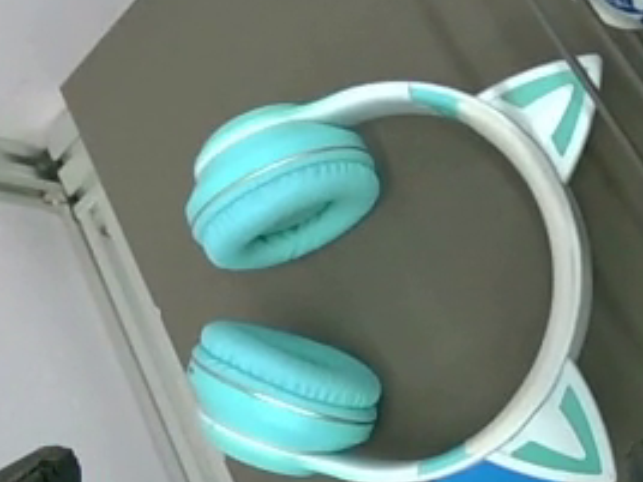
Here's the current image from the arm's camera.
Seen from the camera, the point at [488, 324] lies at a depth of 42 cm.
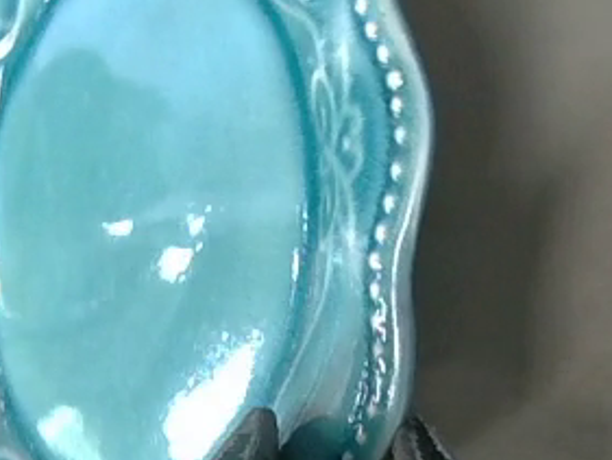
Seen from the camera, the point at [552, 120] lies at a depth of 15 cm.
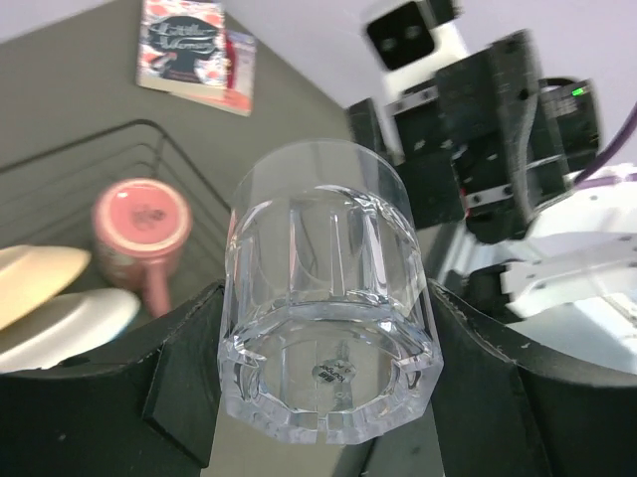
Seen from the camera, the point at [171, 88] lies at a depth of 61 cm.
